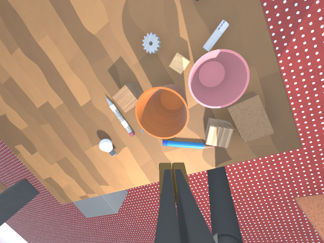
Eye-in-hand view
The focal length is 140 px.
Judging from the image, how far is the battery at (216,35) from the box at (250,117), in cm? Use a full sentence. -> From the battery at (216,35) to the box at (250,117) it is 16.2 centimetres.
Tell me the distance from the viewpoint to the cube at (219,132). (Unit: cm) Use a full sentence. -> Along the camera's viewing axis, the cube at (219,132) is 28.0 centimetres out.
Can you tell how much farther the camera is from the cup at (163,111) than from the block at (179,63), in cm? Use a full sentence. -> Depth-wise, the cup at (163,111) exceeds the block at (179,63) by 5.0 centimetres.
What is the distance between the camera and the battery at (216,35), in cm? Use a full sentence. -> The camera is separated from the battery at (216,35) by 24.3 centimetres.
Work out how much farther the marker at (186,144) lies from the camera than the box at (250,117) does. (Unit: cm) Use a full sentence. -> Seen from the camera, the marker at (186,144) lies further off than the box at (250,117) by about 7.9 centimetres.
